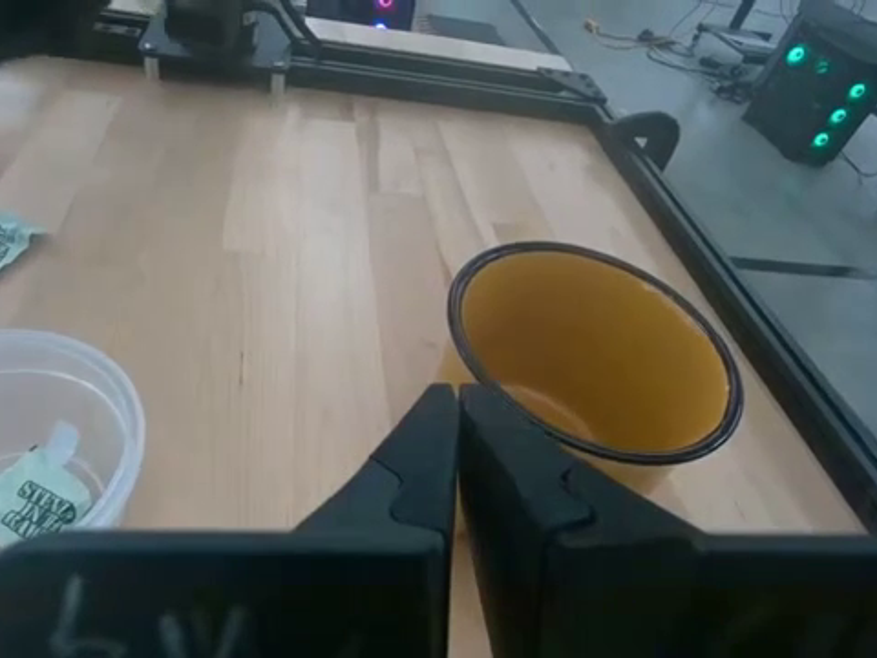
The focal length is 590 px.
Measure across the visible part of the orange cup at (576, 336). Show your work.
Physical span ≈ 10.9 cm
Opposite edges: (474, 260), (720, 443)
Span in the image = √((720 - 474)² + (443 - 260)²) = 307 px
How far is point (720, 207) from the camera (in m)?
2.559
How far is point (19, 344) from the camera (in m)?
0.225
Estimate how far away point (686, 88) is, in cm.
357.2
